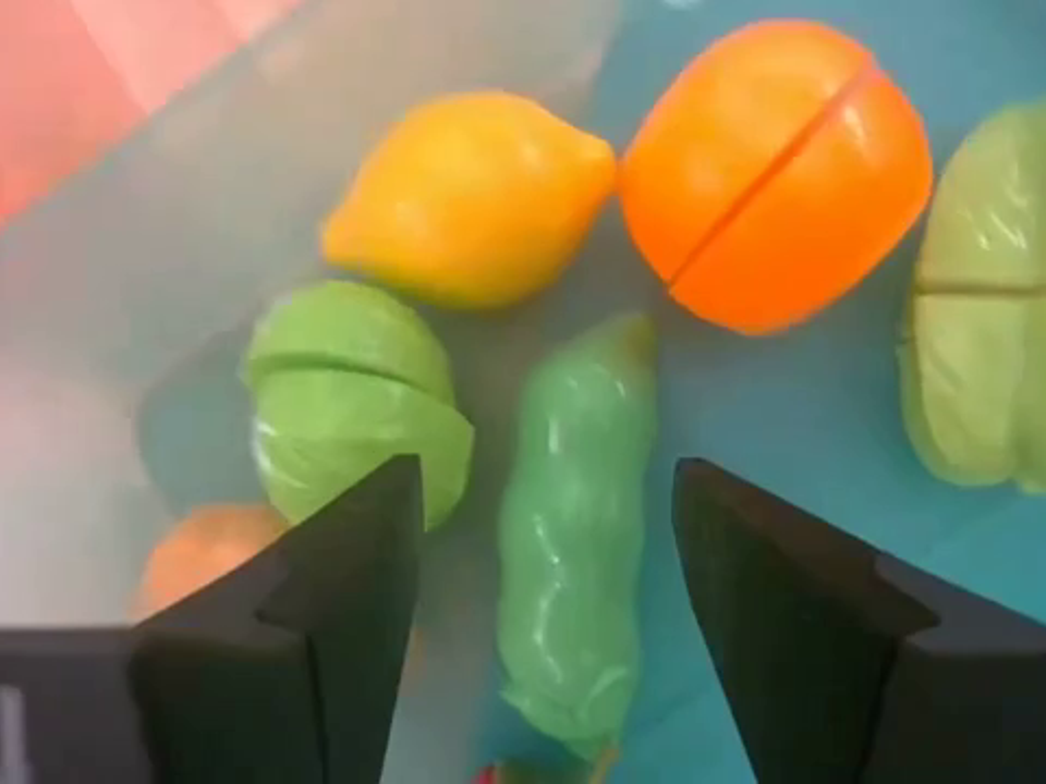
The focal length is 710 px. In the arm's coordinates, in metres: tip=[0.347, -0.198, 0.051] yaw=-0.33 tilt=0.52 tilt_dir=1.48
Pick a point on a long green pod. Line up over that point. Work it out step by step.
Long green pod: pixel (572, 554)
Spot straight below the gripper: (551, 501)
Offset right in the picture ≈ 0.003 m
Offset up in the picture ≈ -0.009 m
Picture right, in the arm's axes = (cos(yaw), sin(yaw)) = (cos(-0.33), sin(-0.33)) = (0.946, -0.324)
Picture up, in the arm's axes = (-sin(yaw), cos(yaw)) = (0.324, 0.946)
Move = offset right × picture right + offset up × picture up = 0.003 × (0.946, -0.324) + (-0.009) × (0.324, 0.946) = (0.000, -0.009) m
Target = tip + move = (0.347, -0.198) + (0.000, -0.009) = (0.347, -0.207) m
Distance to move = √(0.000² + (-0.009)²) = 0.009 m
Lined up before the move (within 0.02 m)? 0.009 < 0.02, so yes
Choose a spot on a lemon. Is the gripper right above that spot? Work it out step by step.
Lemon: pixel (465, 197)
Spot straight below the gripper: (551, 501)
Offset right in the picture ≈ -0.016 m
Offset up in the picture ≈ 0.058 m
Picture right, in the arm's axes = (cos(yaw), sin(yaw)) = (cos(-0.33), sin(-0.33)) = (0.946, -0.324)
Picture up, in the arm's axes = (-sin(yaw), cos(yaw)) = (0.324, 0.946)
Move = offset right × picture right + offset up × picture up = -0.016 × (0.946, -0.324) + 0.058 × (0.324, 0.946) = (0.004, 0.060) m
Target = tip + move = (0.347, -0.198) + (0.004, 0.060) = (0.351, -0.138) m
Distance to move = √(0.004² + 0.060²) = 0.060 m
Lined up (within 0.02 m)? 0.060 ≥ 0.02, so no
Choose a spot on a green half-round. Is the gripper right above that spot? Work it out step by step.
Green half-round: pixel (358, 403)
Spot straight below the gripper: (551, 501)
Offset right in the picture ≈ -0.035 m
Offset up in the picture ≈ 0.019 m
Picture right, in the arm's axes = (cos(yaw), sin(yaw)) = (cos(-0.33), sin(-0.33)) = (0.946, -0.324)
Picture up, in the arm's axes = (-sin(yaw), cos(yaw)) = (0.324, 0.946)
Move = offset right × picture right + offset up × picture up = -0.035 × (0.946, -0.324) + 0.019 × (0.324, 0.946) = (-0.027, 0.029) m
Target = tip + move = (0.347, -0.198) + (-0.027, 0.029) = (0.320, -0.169) m
Distance to move = √((-0.027)² + 0.029²) = 0.040 m
Lined up (within 0.02 m)? 0.040 ≥ 0.02, so no
